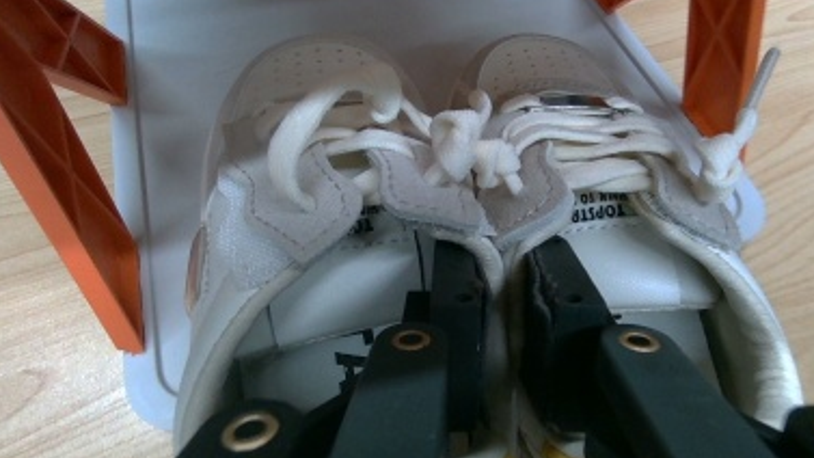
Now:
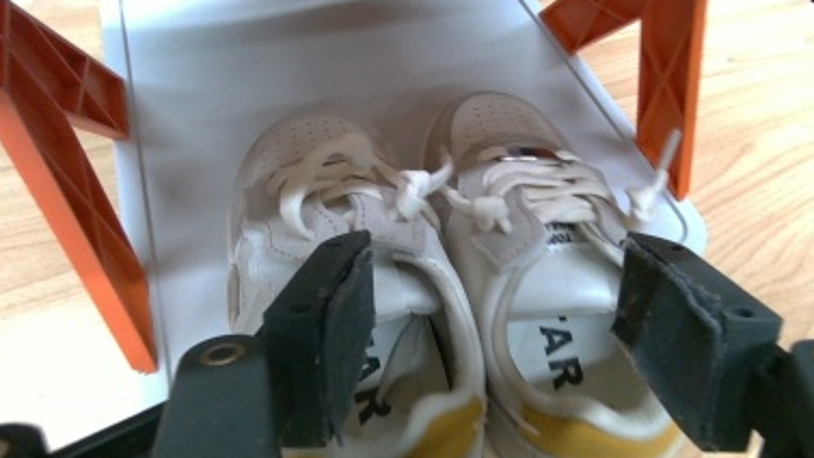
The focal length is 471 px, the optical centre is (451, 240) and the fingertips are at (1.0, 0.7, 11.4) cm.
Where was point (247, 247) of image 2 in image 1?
[220, 205]
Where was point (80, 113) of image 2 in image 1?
[63, 69]
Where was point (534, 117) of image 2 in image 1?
[582, 61]
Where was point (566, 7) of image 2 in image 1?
out of view
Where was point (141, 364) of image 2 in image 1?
[126, 343]
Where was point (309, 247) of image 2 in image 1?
[306, 222]
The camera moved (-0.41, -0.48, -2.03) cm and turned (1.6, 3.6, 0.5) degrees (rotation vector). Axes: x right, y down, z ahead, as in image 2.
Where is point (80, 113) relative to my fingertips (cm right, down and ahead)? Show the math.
Same point in image 1: (63, 69)
Lens distortion: small
Without the rotation = (63, 69) rotated by (-1.6, -3.6, -0.5) degrees = (13, 78)
Parallax in x = 13 − 80 = -67 px
Pixels from centre = 13 − 451 = -438 px
Depth = (focal length × move right − pixels from centre × move ahead) / parallax = (471 × (-0.41) − (-438) × (-2.03)) / (-67) = (-193.11 − 889.14) / (-67) = -1082.25 / (-67) = 16.2 cm
Right of the camera = (x − centre x) × depth / focal length = (80 − 451) × 16.2 / 471 = -12.8 cm
Down from the camera = (y − centre y) × depth / focal length = (113 − 240) × 16.2 / 471 = -4.4 cm
Offset = (right, down, depth) − fingertips = (-12.8, -4.4, 16.2) − (1.0, 0.7, 11.4) = (-13.8, -5.1, 4.8) cm
Between the fingers? no
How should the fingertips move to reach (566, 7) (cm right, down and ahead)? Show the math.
Same point in image 1: out of view, so can't triangulate
Depth ≈ 26.2 cm
Right of the camera ≈ 6.5 cm
Down from the camera ≈ -13.1 cm
Offset = (right, down, depth) − fingertips = (6.5, -13.1, 26.2) − (1.0, 0.7, 11.4) = (5.5, -13.8, 14.8) cm
Between the fingers? no
